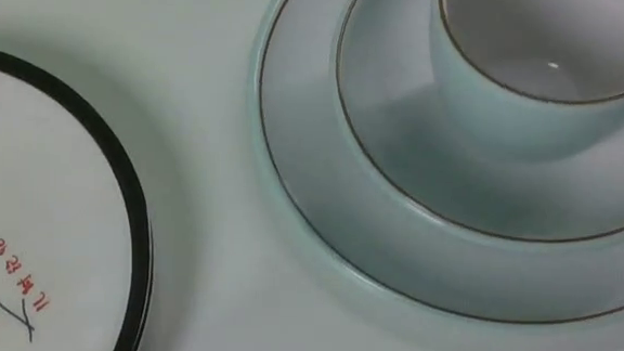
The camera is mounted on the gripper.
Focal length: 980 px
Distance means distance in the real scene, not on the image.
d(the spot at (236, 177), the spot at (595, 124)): 13 cm.
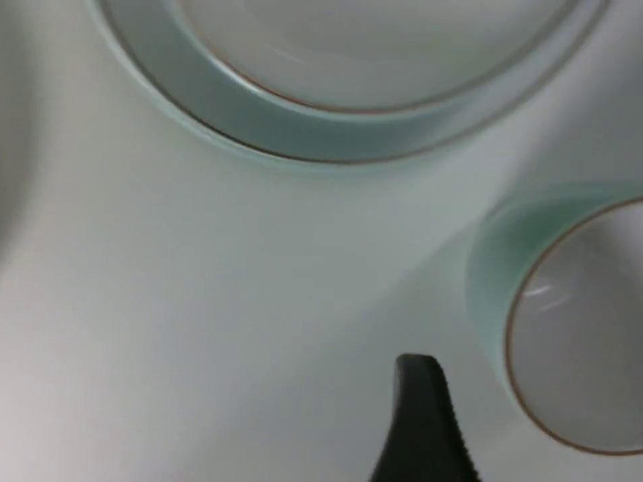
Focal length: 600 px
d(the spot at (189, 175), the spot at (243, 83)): 4 cm.
